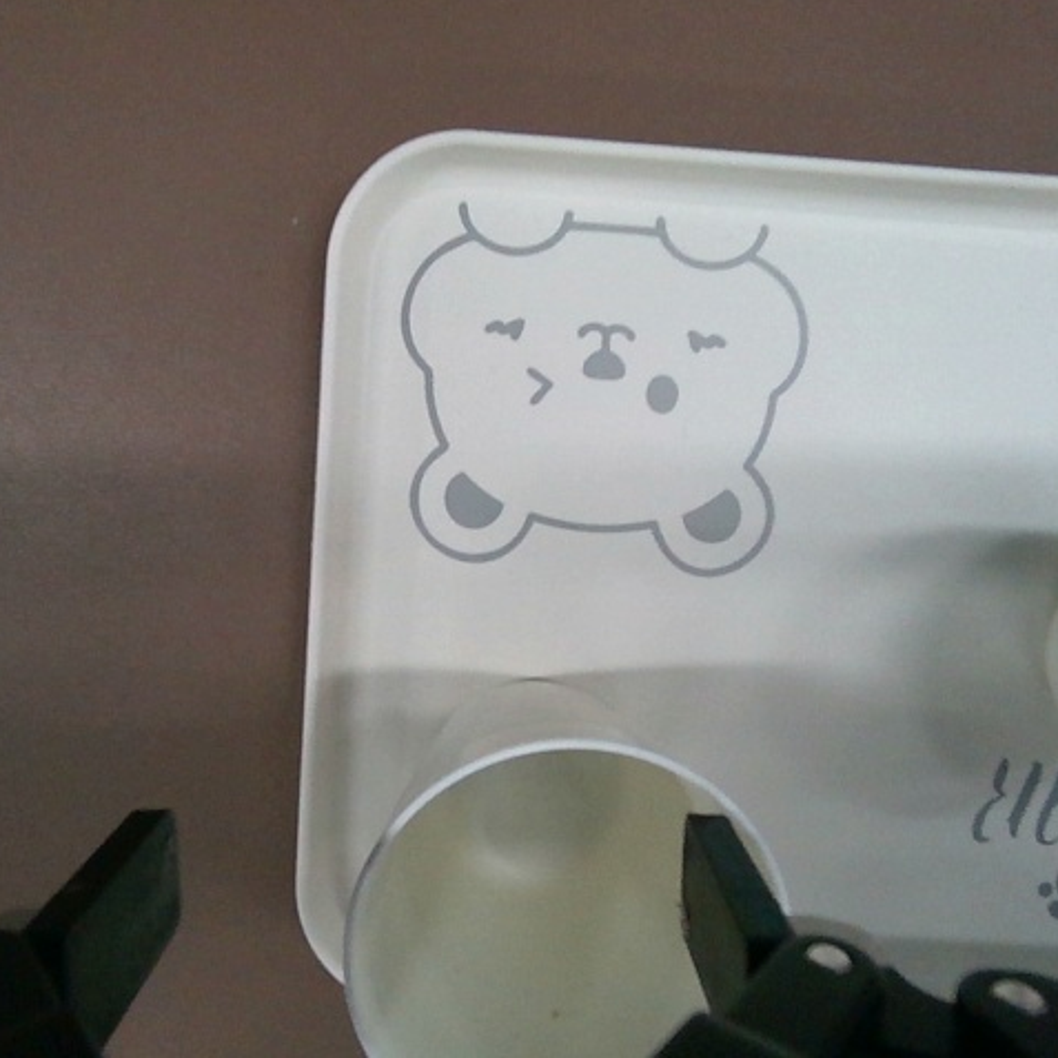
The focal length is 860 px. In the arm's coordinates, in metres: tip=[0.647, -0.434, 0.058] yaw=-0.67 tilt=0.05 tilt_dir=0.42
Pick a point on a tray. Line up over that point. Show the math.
Tray: at (1010, 327)
Spot straight below the gripper: (440, 761)
Offset right in the picture: about 0.151 m
Offset up in the picture: about 0.111 m
Picture right, in the arm's axes = (cos(yaw), sin(yaw)) = (cos(-0.67), sin(-0.67)) = (0.784, -0.621)
Picture up, in the arm's axes = (-sin(yaw), cos(yaw)) = (0.621, 0.784)
Move = offset right * picture right + offset up * picture up = 0.151 * (0.784, -0.621) + 0.111 * (0.621, 0.784) = (0.187, -0.007) m
New position = tip + move = (0.647, -0.434) + (0.187, -0.007) = (0.834, -0.441) m
Distance to move = sqrt(0.187^2 + (-0.007)^2) = 0.187 m
Lined up to begin with (within 0.02 m)? 0.187 >= 0.02, so no
